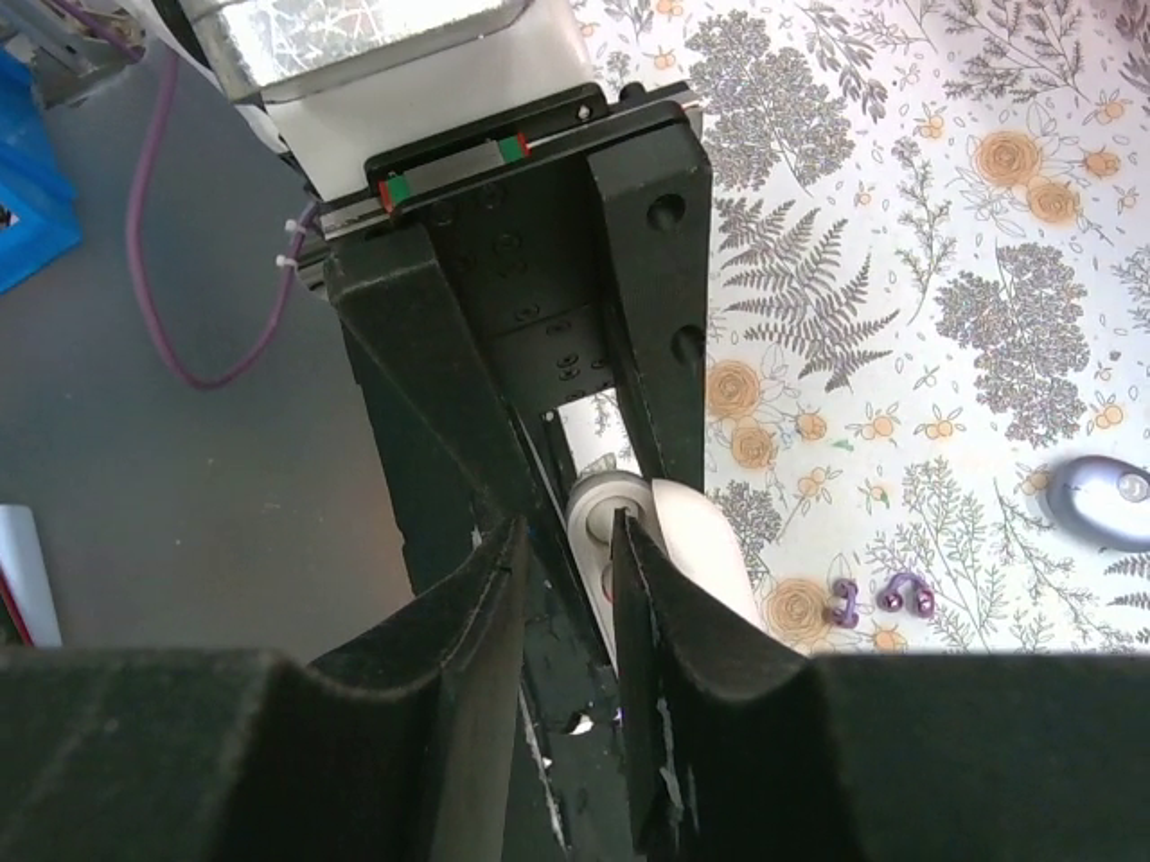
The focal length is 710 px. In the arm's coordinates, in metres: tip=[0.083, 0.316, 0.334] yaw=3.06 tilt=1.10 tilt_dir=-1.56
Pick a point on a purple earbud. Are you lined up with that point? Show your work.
Purple earbud: at (845, 618)
Going straight down, the gripper lands at: (584, 536)
Gap right in the image ≈ 0.106 m
Gap up in the image ≈ -0.029 m
Image right, in the arm's axes = (cos(yaw), sin(yaw)) = (cos(3.06), sin(3.06)) = (-0.997, 0.082)
Image up, in the arm's axes = (-sin(yaw), cos(yaw)) = (-0.082, -0.997)
Move = gap right × image right + gap up × image up = 0.106 × (-0.997, 0.082) + (-0.029) × (-0.082, -0.997) = (-0.103, 0.038) m
Target = tip + move = (0.083, 0.316) + (-0.103, 0.038) = (-0.020, 0.354) m
Length of the move = √((-0.103)² + 0.038²) = 0.110 m
Lined up (within 0.02 m)? 0.110 ≥ 0.02, so no
